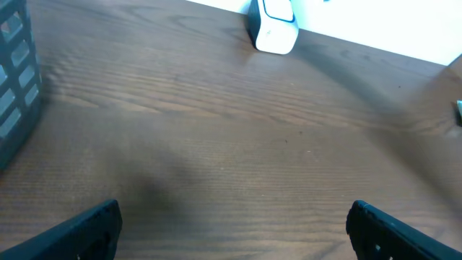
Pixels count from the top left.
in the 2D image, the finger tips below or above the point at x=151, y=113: Below.
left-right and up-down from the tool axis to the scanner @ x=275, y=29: Right 8 centimetres / up 5 centimetres.
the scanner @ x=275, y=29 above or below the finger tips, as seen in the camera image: Above.
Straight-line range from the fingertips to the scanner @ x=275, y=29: 44 centimetres.
